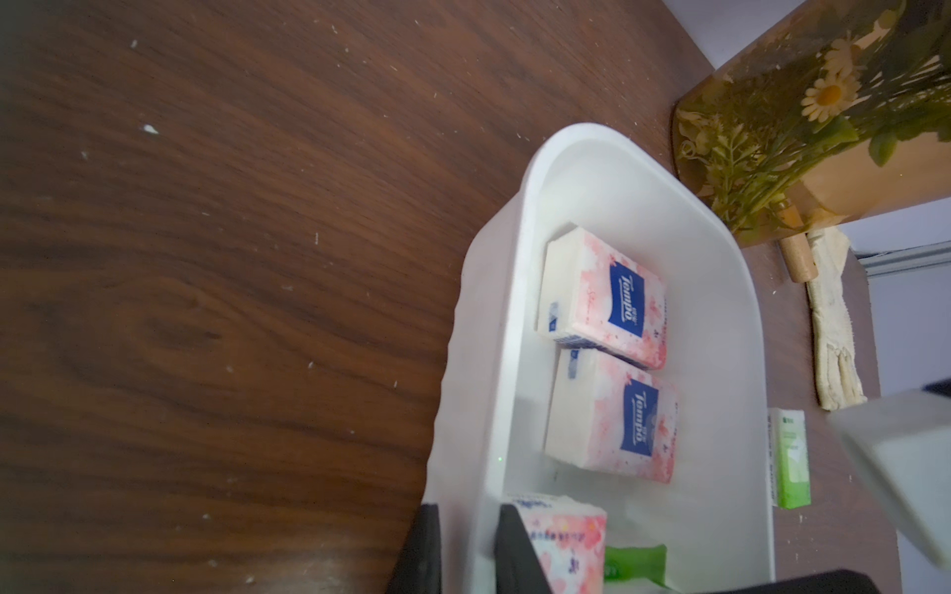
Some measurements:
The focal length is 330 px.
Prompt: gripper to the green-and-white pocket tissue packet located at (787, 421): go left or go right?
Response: Right, that's it.

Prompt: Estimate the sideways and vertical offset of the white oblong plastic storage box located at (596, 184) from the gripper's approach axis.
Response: Shift 5.5 cm right and 7.2 cm up.

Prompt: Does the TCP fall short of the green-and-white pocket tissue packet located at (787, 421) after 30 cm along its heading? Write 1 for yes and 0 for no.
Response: 0

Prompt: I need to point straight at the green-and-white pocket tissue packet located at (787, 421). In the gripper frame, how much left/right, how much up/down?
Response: Shift 25.7 cm right and 10.3 cm down.

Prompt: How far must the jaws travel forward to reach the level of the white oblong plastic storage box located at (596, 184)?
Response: Approximately 10.2 cm.

